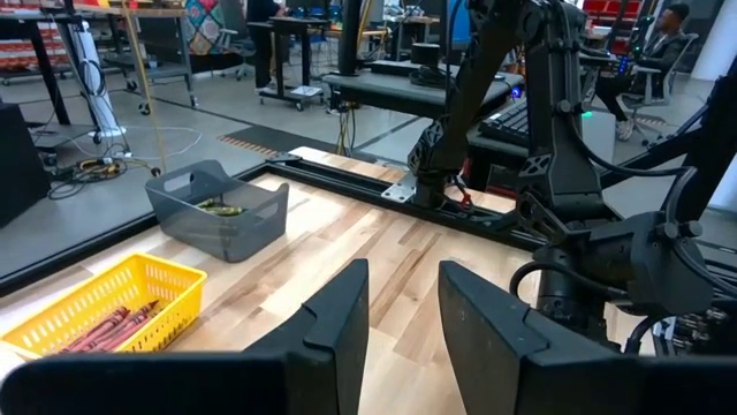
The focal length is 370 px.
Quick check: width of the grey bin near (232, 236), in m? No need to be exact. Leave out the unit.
0.21

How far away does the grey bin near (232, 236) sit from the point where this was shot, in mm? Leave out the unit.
517

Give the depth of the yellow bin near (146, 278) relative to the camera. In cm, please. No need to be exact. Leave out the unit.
46

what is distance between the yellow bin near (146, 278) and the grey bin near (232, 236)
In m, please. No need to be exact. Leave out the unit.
0.11

